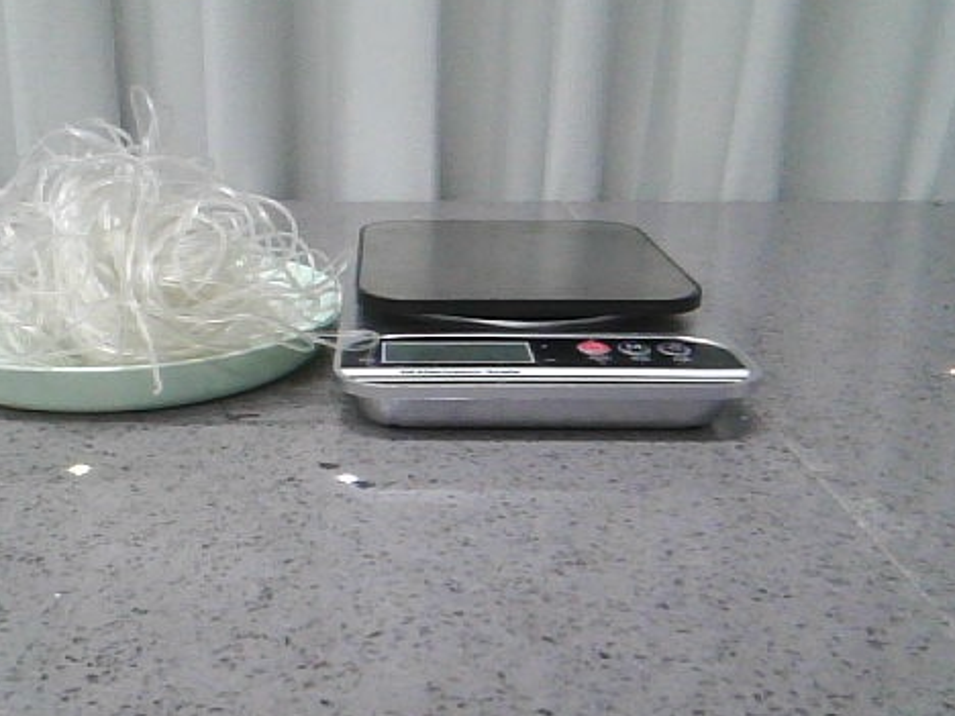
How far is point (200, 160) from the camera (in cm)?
80.5
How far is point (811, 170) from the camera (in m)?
0.820
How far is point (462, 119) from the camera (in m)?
0.814
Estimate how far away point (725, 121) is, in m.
0.789
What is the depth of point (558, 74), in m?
0.733
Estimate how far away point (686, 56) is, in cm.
78.7
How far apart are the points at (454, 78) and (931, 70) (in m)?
0.352
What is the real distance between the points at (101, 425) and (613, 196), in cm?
57.2
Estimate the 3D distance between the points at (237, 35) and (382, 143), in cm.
12.9
